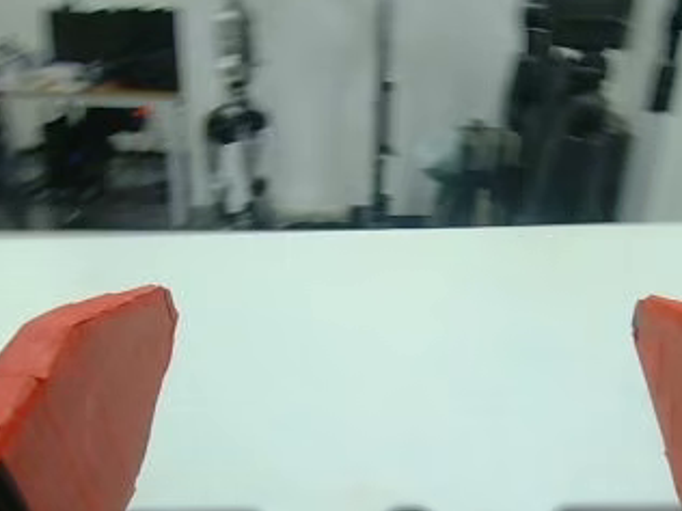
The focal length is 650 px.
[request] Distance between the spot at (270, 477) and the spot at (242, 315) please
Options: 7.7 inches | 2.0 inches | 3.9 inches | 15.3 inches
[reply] 7.7 inches
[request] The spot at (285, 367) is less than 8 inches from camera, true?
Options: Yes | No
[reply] No
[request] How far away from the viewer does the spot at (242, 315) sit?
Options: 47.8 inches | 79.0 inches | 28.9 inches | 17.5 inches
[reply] 17.5 inches
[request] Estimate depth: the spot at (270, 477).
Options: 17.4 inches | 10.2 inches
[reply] 10.2 inches
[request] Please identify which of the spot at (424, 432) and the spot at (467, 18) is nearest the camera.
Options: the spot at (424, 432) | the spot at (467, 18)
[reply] the spot at (424, 432)
